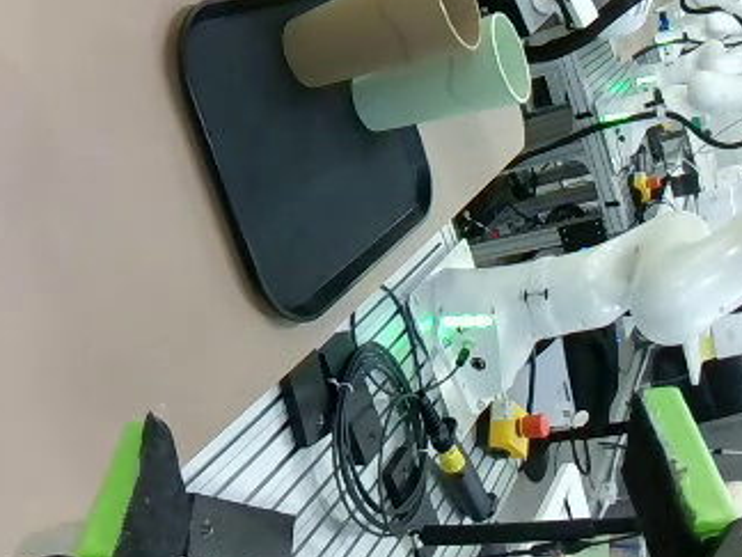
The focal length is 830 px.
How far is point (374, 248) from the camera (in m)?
0.776
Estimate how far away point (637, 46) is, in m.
2.667
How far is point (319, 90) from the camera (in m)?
0.758
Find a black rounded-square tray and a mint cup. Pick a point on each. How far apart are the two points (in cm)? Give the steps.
Black rounded-square tray: pixel (324, 193), depth ≈ 73.1 cm
Mint cup: pixel (486, 79), depth ≈ 72.7 cm
Difference in the image plane ≈ 17.7 cm
Depth difference = 73.1 − 72.7 = 0.4 cm
Total distance = √(difference in the image plane² + depth difference²) = √(17.7² + 0.4²) = 17.7 cm
